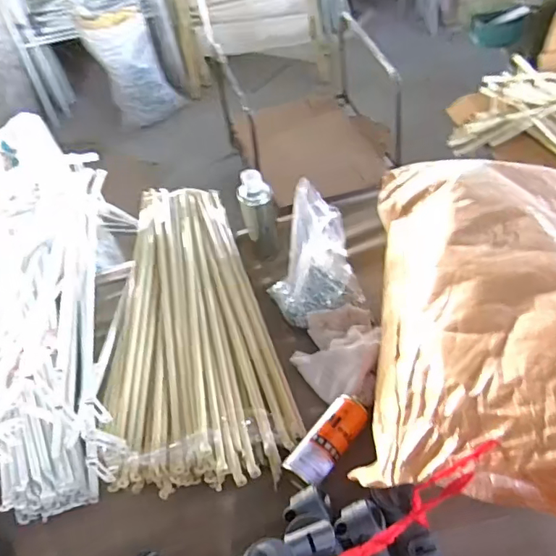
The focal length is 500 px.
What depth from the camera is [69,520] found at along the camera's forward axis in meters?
0.783

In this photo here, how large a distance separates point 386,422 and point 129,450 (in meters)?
0.411

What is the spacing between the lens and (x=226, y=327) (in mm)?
949

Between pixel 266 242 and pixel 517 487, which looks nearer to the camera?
pixel 517 487

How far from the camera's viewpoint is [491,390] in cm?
59.5

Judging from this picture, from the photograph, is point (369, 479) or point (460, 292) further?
point (460, 292)

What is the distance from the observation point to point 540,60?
4.537ft

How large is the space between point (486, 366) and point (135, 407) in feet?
1.904

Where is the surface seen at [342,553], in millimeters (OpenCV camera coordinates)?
(86, 365, 598)

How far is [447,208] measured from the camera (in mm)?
869

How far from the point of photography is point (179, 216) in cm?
114.5

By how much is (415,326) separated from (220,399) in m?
0.347

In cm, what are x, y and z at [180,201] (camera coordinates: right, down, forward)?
(-20.1, -14.6, 117.2)

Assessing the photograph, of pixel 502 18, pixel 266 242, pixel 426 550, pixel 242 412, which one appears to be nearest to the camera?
pixel 426 550

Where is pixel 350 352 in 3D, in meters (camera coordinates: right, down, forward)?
(0.130, 0.135, 0.860)

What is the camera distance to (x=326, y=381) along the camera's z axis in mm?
868

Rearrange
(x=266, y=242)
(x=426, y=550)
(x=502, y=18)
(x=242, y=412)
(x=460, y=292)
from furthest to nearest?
(x=502, y=18) > (x=266, y=242) > (x=242, y=412) > (x=460, y=292) > (x=426, y=550)

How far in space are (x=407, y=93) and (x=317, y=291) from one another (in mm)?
1441

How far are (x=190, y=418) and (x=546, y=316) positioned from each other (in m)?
0.567

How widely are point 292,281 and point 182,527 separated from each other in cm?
47.3

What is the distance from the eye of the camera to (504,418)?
56.0 cm

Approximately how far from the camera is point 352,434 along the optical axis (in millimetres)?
762
